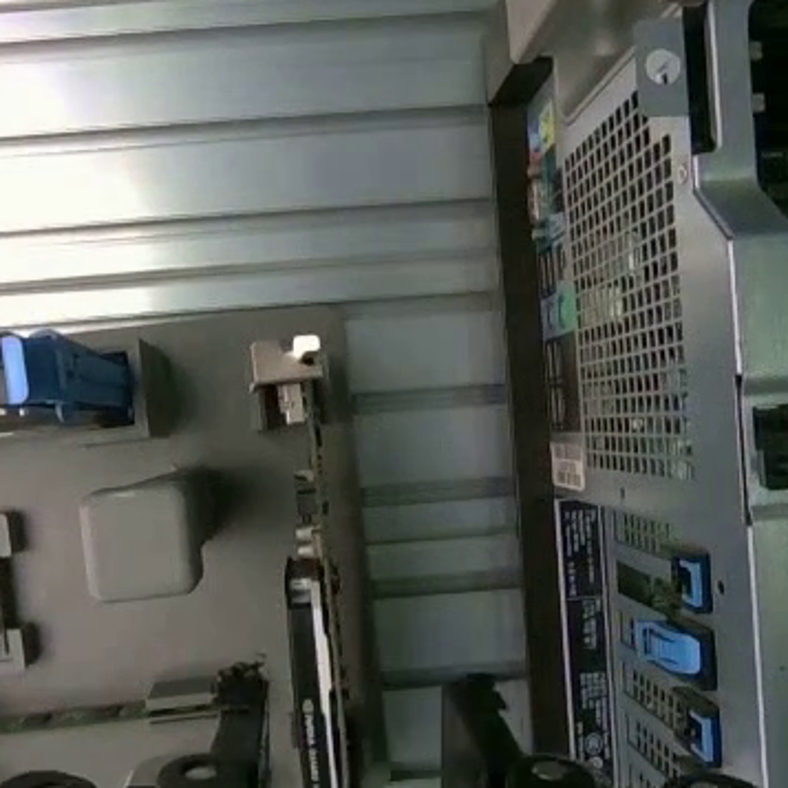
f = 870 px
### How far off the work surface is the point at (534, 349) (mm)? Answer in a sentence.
It's 16 mm up.

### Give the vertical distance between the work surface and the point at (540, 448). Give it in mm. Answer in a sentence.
It's 16 mm up.

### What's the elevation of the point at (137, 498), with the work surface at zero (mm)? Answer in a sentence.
It's 145 mm up.

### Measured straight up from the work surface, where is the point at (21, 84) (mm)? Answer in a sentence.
It's 0 mm up.

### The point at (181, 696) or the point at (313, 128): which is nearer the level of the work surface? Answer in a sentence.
It's the point at (313, 128).

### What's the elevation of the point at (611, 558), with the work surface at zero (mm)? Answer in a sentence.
It's 20 mm up.

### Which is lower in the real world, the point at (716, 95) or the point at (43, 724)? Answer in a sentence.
It's the point at (43, 724).

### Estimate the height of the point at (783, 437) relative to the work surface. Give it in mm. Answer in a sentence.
It's 166 mm up.

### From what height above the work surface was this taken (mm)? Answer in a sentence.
It's 368 mm up.

